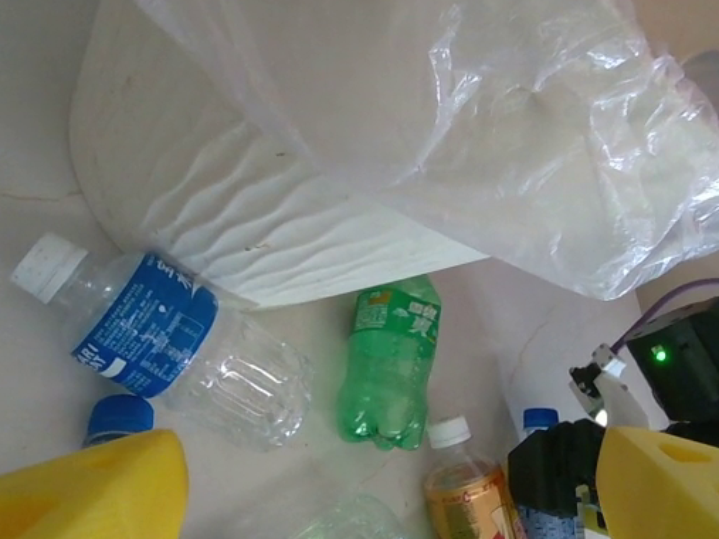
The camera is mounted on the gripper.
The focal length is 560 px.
Query: I'm trying to tell which is farther from the camera, the blue-labelled bottle @ column 162, row 329 or the green bottle @ column 389, row 365.
Result: the green bottle
Query: Please report the distance between the lens and point column 623, row 402. Answer in cm.
Result: 43.5 cm
Query: Looking at this photo, what's the depth of point column 396, row 419, in cm?
Result: 36.6 cm
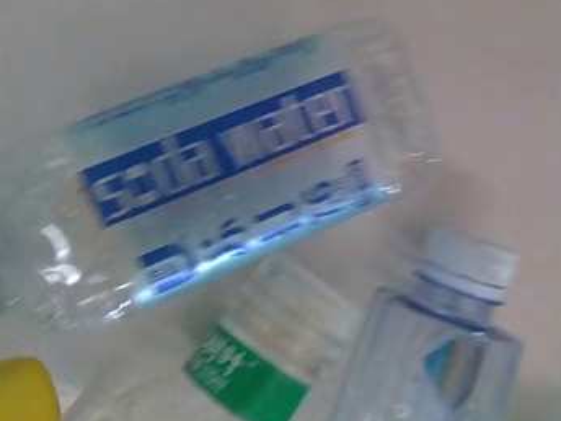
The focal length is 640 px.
Query: I'm trying to tell which is farther from the camera, point column 31, row 224 or the green-labelled bottle @ column 242, row 381.
Result: the green-labelled bottle @ column 242, row 381
Query: Please report the distance between the lens and point column 516, row 17. Answer in cm.
Result: 24.2 cm
Query: Looking at this photo, what's the depth of point column 0, row 193, in cm?
Result: 17.3 cm
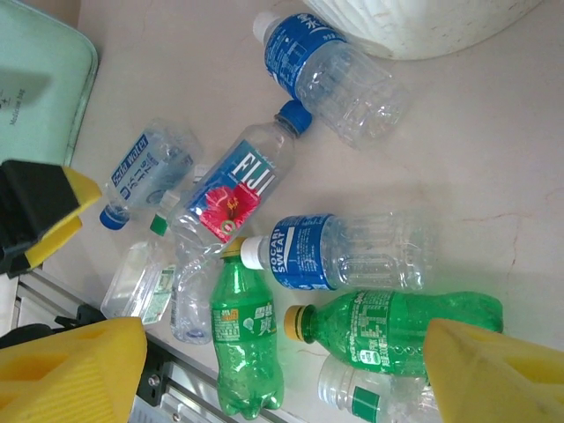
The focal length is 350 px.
Query: I'm trying to tell which is farther from the camera, point column 304, row 211 or the green bottles @ column 397, row 330.
Result: point column 304, row 211
Query: Please report the distance between the lens and point column 241, row 65. Answer in cm.
Result: 38.5 cm
Query: Looking at this photo, what's the depth of point column 132, row 50, in cm?
Result: 49.1 cm
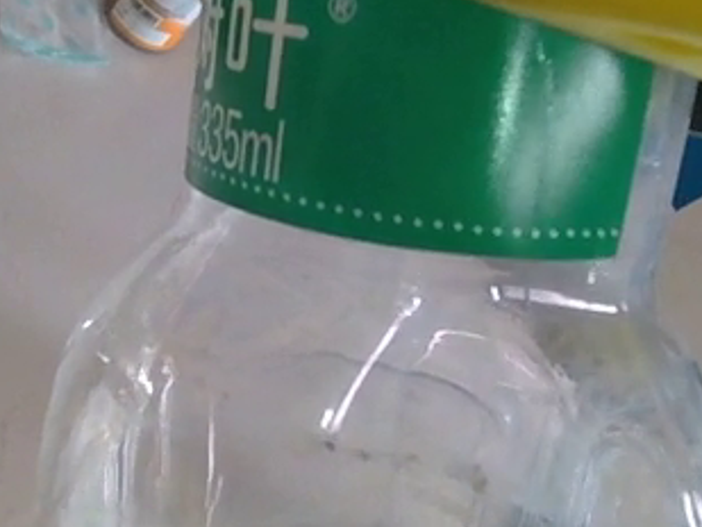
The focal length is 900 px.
Query: I'm trying to tell which is farther from the camera, point column 21, row 155 or point column 673, row 287.
Result: point column 673, row 287
Query: Please report the distance between the lens and point column 7, row 44. Answer in cm.
Result: 52.7 cm
Query: Looking at this photo, what's the depth of point column 180, row 116, in cm?
Result: 59.1 cm
